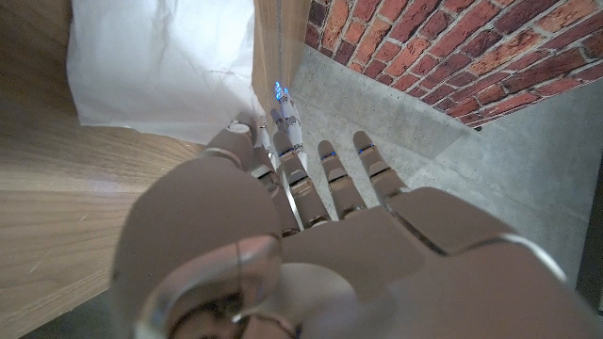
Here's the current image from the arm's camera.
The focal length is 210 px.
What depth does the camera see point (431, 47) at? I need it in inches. 26.4 inches
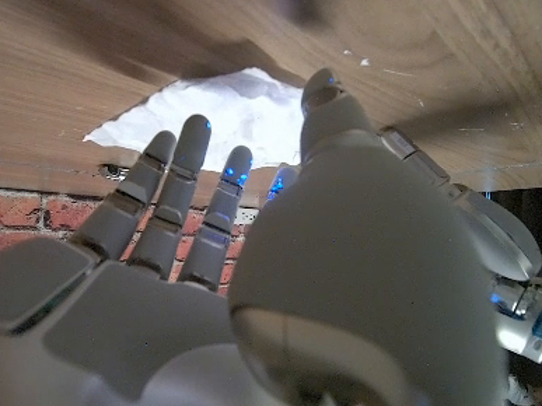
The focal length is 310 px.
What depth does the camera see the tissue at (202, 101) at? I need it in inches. 7.2 inches
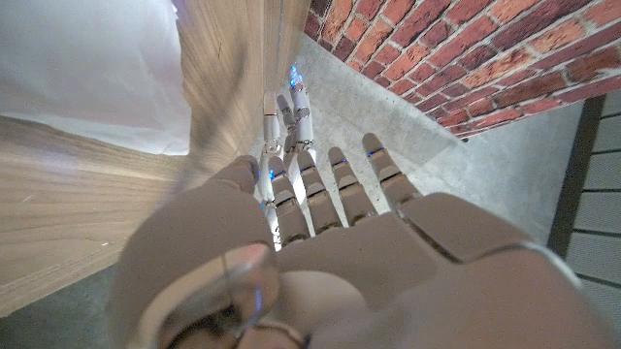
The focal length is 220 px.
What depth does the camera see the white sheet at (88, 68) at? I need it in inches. 5.1 inches
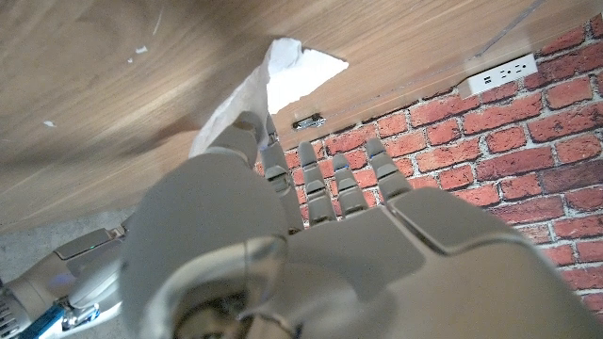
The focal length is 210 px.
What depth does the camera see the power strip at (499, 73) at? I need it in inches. 21.1 inches
